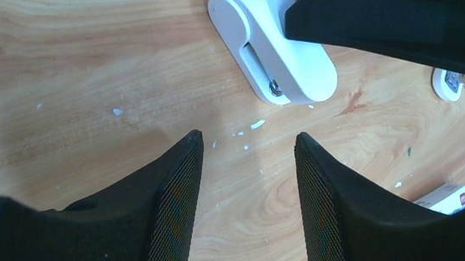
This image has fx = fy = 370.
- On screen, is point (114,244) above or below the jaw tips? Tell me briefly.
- In the photo, point (114,244) is below the jaw tips.
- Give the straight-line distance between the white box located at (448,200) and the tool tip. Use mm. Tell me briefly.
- My estimate: 187 millimetres.
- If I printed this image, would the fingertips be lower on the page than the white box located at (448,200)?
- No.
